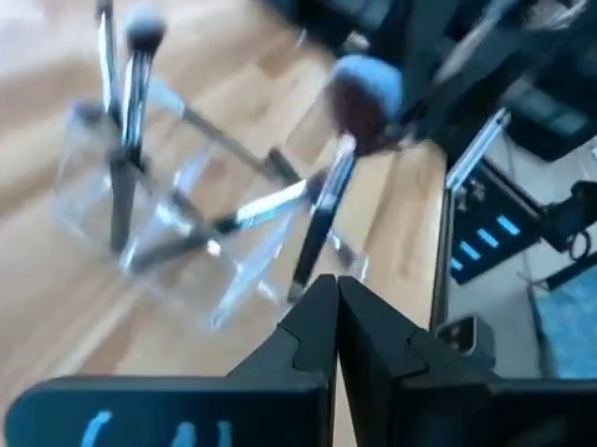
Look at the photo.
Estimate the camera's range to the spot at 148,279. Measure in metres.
0.267 m
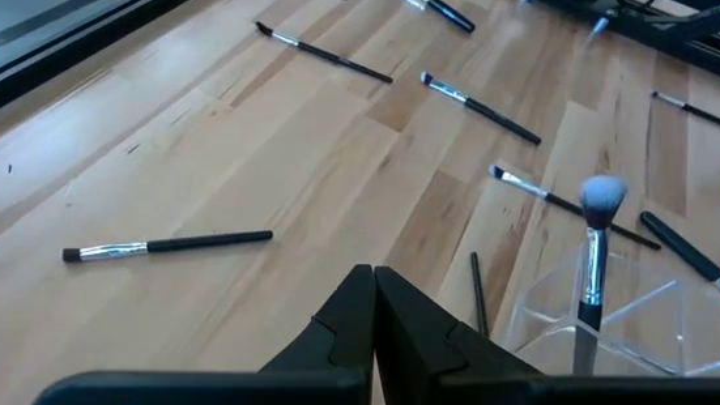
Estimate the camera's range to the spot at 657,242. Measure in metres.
0.376 m
